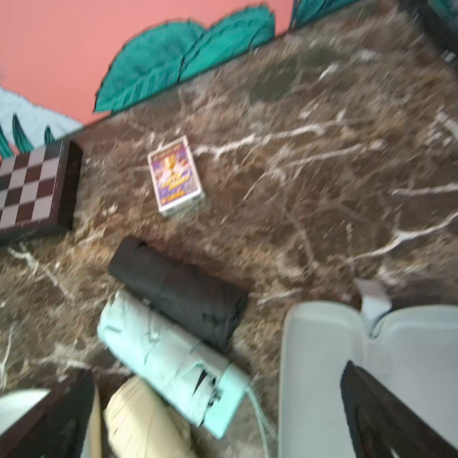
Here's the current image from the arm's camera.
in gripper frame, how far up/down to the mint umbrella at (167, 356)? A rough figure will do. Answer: down by 12 cm
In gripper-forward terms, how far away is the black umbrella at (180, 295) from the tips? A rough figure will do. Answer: 15 cm
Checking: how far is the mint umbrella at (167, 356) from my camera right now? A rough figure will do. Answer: 25 cm
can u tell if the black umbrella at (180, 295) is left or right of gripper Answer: left
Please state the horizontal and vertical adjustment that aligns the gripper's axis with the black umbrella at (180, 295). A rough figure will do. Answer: left by 4 cm / down by 8 cm
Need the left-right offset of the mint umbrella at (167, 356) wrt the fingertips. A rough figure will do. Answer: left by 5 cm
